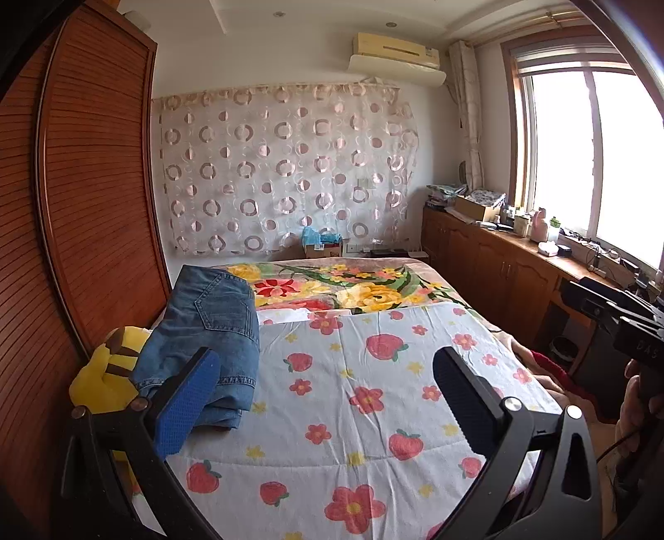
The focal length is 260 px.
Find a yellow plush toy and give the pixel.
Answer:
(108, 369)

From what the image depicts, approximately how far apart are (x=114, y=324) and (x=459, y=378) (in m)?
0.994

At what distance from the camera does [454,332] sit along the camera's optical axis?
18.82 inches

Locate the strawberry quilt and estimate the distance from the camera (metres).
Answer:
(373, 415), 0.321 metres

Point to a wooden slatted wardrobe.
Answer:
(82,207)

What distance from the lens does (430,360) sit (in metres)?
0.413

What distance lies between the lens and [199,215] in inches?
71.90

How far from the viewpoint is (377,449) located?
0.270 m

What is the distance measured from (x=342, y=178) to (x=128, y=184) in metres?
1.575

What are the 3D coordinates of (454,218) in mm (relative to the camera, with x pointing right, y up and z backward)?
(995, 471, -1792)

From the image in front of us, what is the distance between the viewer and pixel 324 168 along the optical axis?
6.227 ft

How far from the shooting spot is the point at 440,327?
498mm

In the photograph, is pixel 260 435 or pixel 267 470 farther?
pixel 260 435

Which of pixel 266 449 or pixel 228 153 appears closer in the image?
pixel 266 449

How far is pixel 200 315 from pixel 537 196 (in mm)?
2146

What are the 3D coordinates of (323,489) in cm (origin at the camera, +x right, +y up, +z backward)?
(-0.4, -23.9, -22.1)

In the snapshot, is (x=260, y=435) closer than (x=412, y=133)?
Yes

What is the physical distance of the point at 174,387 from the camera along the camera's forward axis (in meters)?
0.075

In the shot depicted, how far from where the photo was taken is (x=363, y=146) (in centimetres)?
185.5

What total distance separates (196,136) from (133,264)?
4.277 feet
